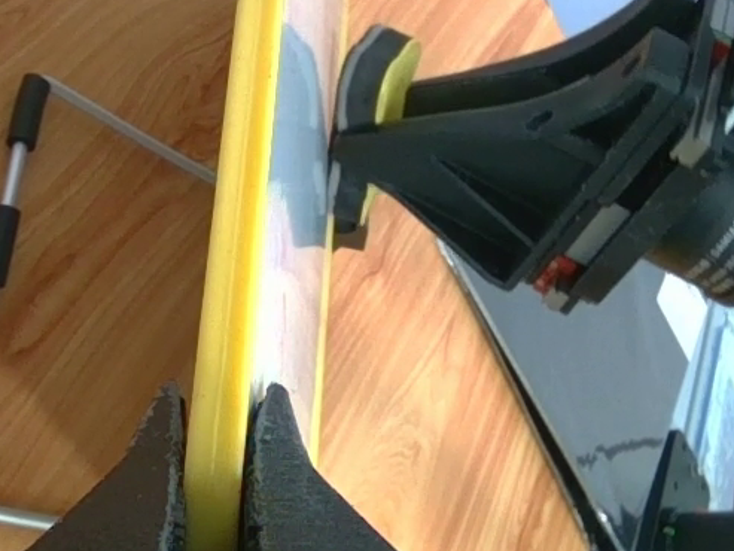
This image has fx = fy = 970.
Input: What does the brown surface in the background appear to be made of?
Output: Wood or wood-effect laminate
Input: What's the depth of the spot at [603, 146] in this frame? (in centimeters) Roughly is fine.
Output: 30 cm or so.
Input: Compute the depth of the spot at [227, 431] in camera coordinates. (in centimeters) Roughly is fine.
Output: Its depth is about 11 cm.
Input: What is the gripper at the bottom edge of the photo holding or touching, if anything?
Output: The yellow edge of a flat panel
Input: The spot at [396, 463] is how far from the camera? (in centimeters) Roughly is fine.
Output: It's roughly 47 cm from the lens.
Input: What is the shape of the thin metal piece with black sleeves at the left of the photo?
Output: It is a thin rod bent at an angle.
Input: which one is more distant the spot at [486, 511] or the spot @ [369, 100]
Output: The spot at [486, 511] is further.
